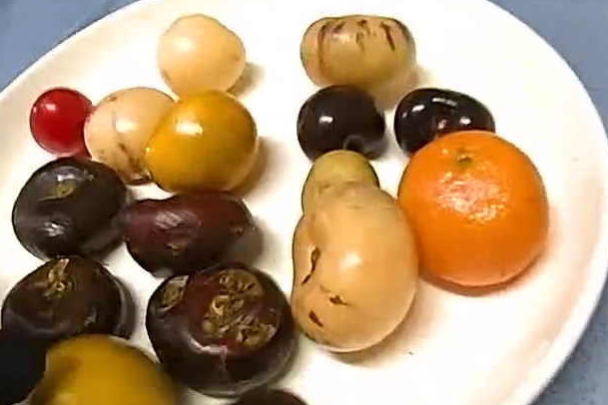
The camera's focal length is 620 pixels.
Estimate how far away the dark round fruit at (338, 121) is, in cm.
22.3
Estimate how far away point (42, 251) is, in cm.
21.5
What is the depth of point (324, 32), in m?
0.214
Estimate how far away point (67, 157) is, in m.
0.230
